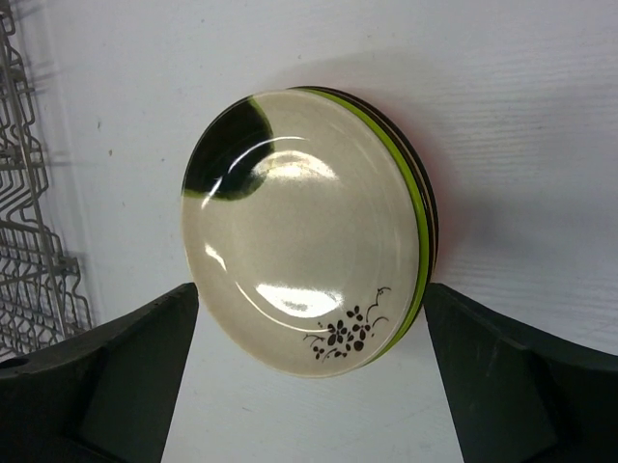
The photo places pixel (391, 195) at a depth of 0.166m.
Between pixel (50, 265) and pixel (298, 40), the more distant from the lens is pixel (50, 265).
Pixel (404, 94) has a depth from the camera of 0.194m.
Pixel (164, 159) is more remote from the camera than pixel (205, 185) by 0.073m.
